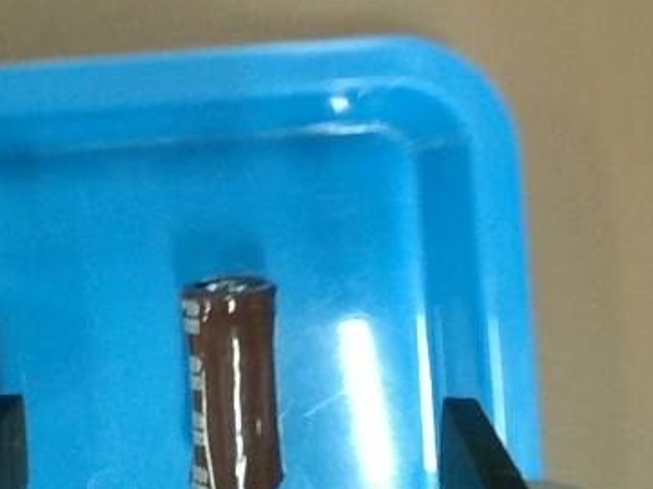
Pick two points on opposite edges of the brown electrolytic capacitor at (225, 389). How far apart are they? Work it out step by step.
Real size ≈ 2.4 cm
Edges: (193, 390), (277, 388)
Apparent size = √((277 − 193)² + (390 − 388)²) = 84 px
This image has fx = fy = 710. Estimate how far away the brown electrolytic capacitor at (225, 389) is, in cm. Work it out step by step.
Depth = focal length × real size ÷ apparent size = 710 × 2.4 ÷ 84 = 20.3 cm
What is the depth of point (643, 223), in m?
0.235
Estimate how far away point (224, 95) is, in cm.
19.7
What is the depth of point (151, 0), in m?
0.228
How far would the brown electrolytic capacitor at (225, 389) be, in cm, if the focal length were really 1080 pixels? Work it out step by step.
Depth = focal length × real size ÷ apparent size = 1080 × 2.4 ÷ 84 = 30.9 cm
